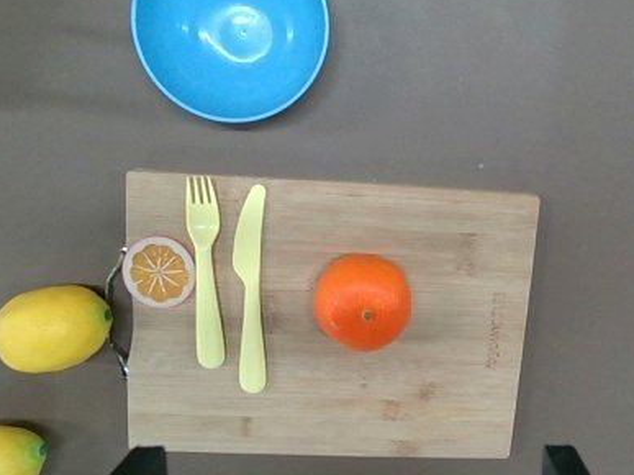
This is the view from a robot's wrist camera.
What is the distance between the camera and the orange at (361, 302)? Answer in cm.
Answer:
47.0 cm
